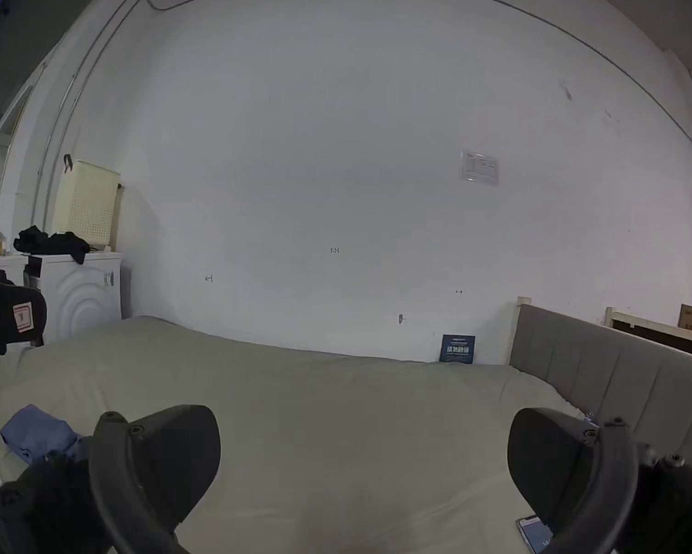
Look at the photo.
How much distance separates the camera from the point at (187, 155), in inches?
47.8 inches.
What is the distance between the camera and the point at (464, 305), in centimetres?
116.8 centimetres.
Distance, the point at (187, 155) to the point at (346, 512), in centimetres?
167.1 centimetres.
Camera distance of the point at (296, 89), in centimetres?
116.1 centimetres.
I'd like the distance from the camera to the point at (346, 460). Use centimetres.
46.6 centimetres.
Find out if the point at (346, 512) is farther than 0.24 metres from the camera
Yes.
